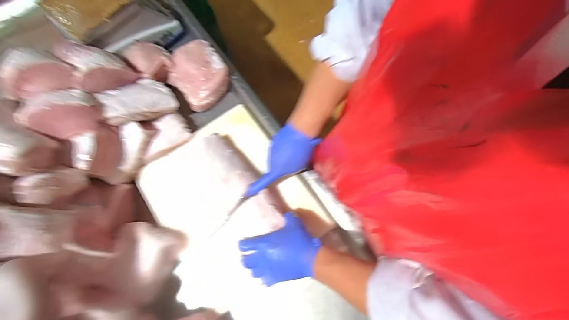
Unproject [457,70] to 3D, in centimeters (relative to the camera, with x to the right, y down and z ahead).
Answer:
(11.3, -5.8, 17.3)

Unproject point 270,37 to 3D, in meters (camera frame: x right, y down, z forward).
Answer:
(-0.093, -0.805, 1.735)

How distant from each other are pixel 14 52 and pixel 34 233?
387 mm

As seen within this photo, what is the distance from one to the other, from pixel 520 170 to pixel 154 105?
2.035 feet

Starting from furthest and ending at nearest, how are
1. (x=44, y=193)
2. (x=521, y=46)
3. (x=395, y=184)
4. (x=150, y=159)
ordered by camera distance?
(x=150, y=159) > (x=44, y=193) > (x=395, y=184) > (x=521, y=46)

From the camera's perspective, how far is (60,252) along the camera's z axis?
426mm

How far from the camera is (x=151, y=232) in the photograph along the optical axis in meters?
0.54

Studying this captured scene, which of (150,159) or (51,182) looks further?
(150,159)

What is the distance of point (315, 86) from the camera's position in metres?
0.43

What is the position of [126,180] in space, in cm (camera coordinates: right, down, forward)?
(-35.6, 4.6, 59.5)

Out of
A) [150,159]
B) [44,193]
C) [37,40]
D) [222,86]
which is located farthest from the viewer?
[37,40]

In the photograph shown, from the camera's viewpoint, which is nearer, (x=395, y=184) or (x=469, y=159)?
(x=469, y=159)

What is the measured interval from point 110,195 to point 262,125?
36.2 cm

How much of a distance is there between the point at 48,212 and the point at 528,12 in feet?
2.05

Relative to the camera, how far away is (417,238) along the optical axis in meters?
0.26

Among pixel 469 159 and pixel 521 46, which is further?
pixel 469 159

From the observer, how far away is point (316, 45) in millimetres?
416

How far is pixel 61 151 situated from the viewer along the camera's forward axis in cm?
50.0

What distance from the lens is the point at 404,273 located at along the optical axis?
1.093ft

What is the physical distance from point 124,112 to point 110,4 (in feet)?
0.91

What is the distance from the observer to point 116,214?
22.22 inches

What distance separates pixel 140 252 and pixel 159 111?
0.30 meters

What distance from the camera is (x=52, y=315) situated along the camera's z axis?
38.2 centimetres
